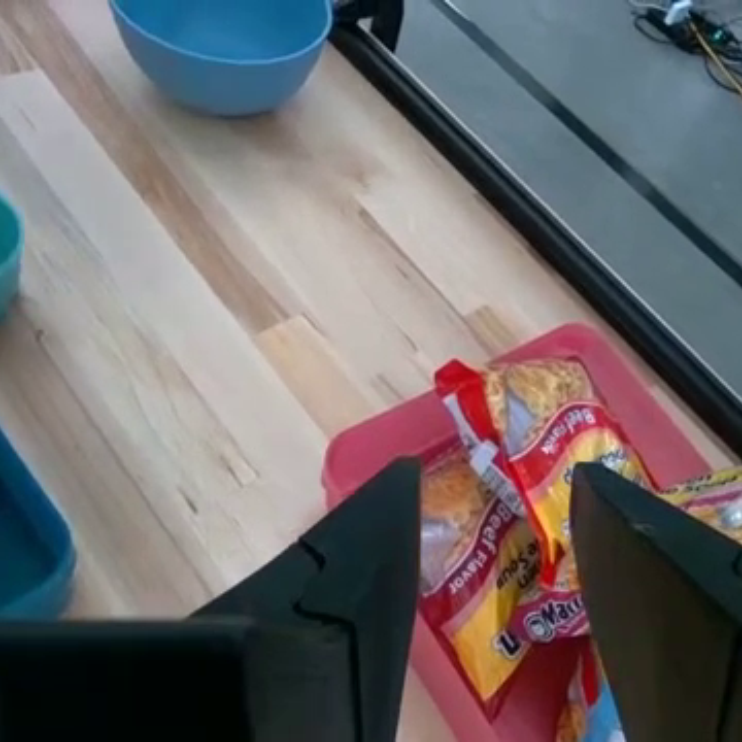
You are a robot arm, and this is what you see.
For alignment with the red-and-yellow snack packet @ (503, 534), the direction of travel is right.
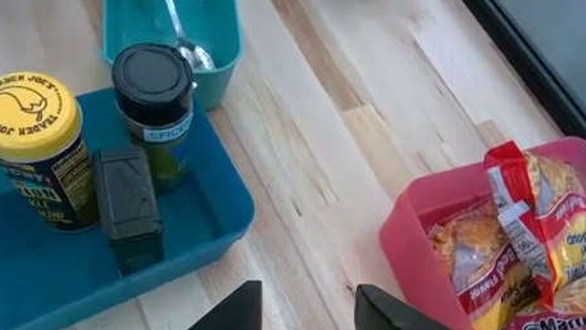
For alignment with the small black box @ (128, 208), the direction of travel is left.
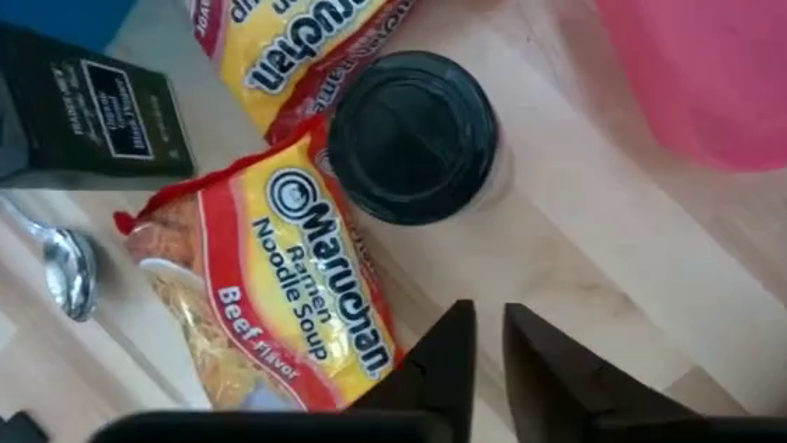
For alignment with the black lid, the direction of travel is left.
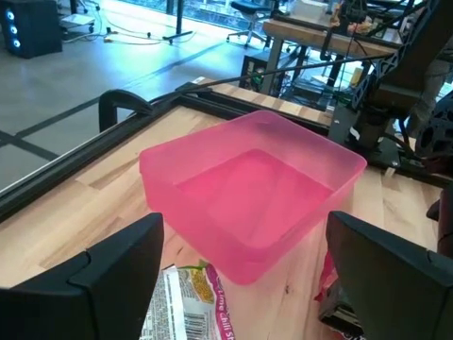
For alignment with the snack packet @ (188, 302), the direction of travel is left.
